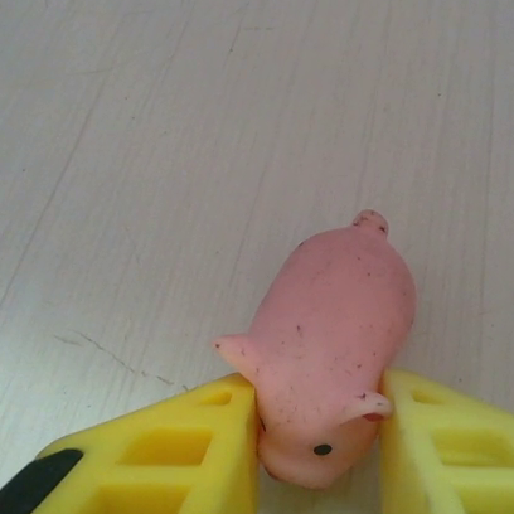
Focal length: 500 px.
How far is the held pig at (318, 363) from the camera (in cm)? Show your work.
Actual span ≈ 4.0 cm
Edge pixels: (260, 432), (406, 263)
Apparent span = √((406 - 260)² + (432 - 263)²) = 223 px
Depth = focal length × actual span / apparent span = 500 × 4.0 / 223 = 9.0 cm
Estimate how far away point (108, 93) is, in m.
0.144
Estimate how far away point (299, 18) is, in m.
0.151
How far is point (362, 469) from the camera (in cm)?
9.8
